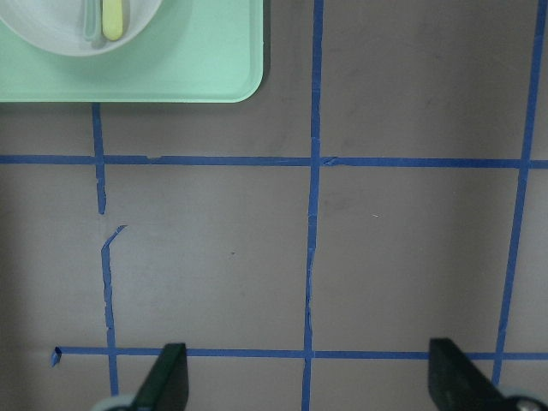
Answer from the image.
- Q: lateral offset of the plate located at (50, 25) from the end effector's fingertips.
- 10.0 in left
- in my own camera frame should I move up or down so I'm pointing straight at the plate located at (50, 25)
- up
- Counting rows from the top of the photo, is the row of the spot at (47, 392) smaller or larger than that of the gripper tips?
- larger
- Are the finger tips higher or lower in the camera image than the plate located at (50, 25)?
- lower
